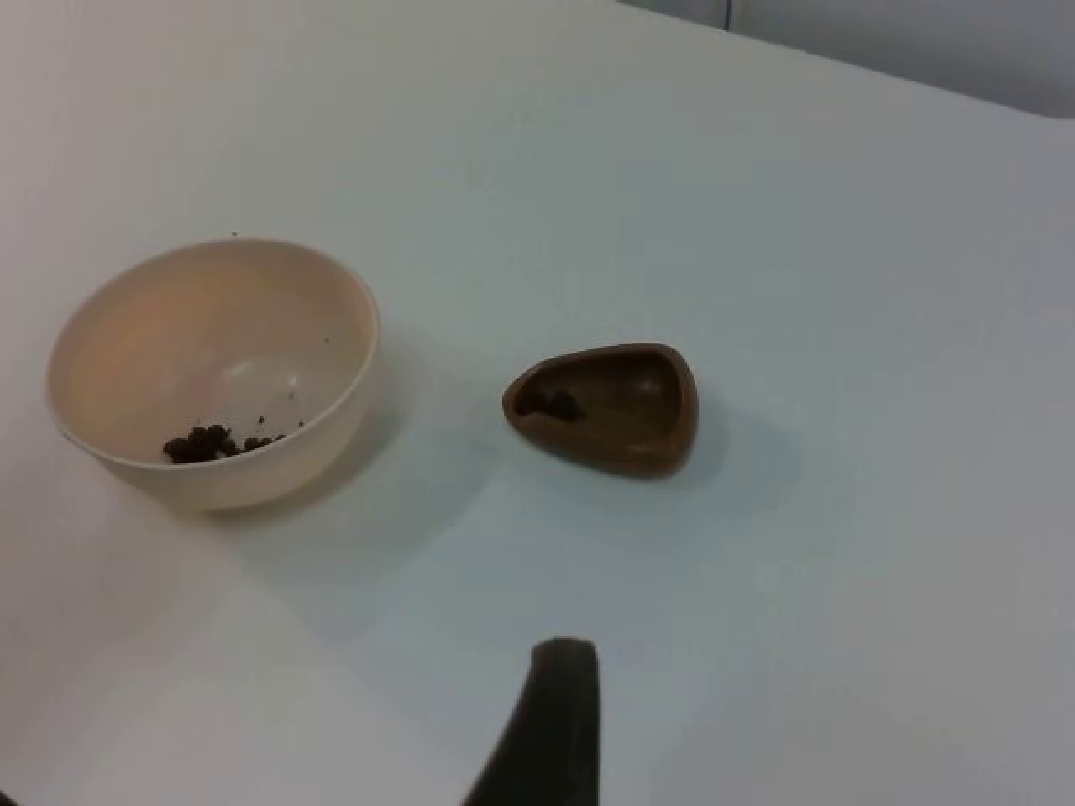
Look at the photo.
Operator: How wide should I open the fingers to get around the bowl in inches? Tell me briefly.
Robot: roughly 5.6 inches
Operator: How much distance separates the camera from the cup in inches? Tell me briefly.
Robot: The camera is 20.0 inches from the cup.
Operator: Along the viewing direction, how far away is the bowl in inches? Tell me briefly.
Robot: Looks like 20.8 inches.
